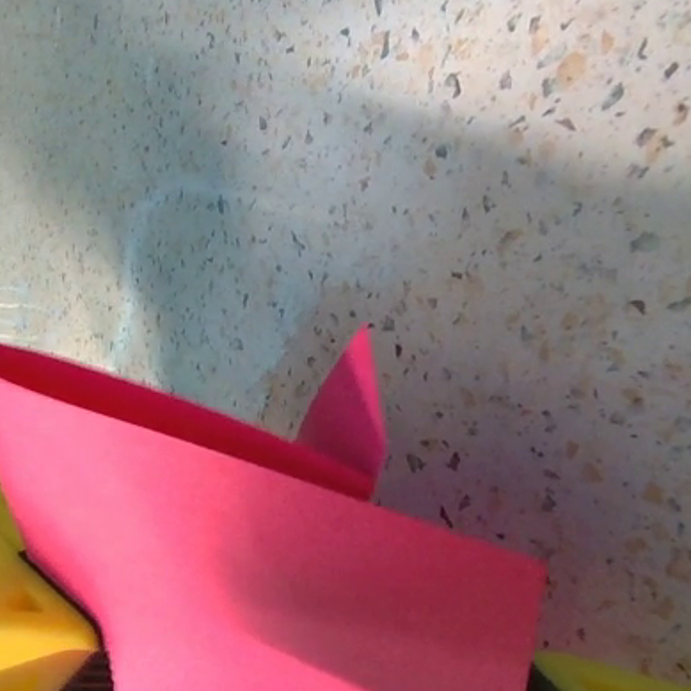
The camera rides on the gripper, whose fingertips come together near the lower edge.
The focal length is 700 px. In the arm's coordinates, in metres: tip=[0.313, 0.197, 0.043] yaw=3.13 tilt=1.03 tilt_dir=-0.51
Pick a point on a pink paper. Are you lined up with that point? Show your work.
Pink paper: pixel (318, 651)
Where the gripper would land, going straight down: (325, 680)
Offset right in the image ≈ 0.000 m
Offset up in the image ≈ 0.004 m
Image right, in the arm's axes = (cos(yaw), sin(yaw)) = (cos(3.13), sin(3.13)) = (-1.000, 0.012)
Image up, in the arm's axes = (-sin(yaw), cos(yaw)) = (-0.012, -1.000)
Move = offset right * image right + offset up * image up = 0.000 * (-1.000, 0.012) + 0.004 * (-0.012, -1.000) = (0.000, -0.004) m
Goal = tip + move = (0.313, 0.197) + (0.000, -0.004) = (0.313, 0.193) m
Distance to move = sqrt(0.000^2 + (-0.004)^2) = 0.004 m
Lined up (within 0.02 m)? 0.004 < 0.02, so yes
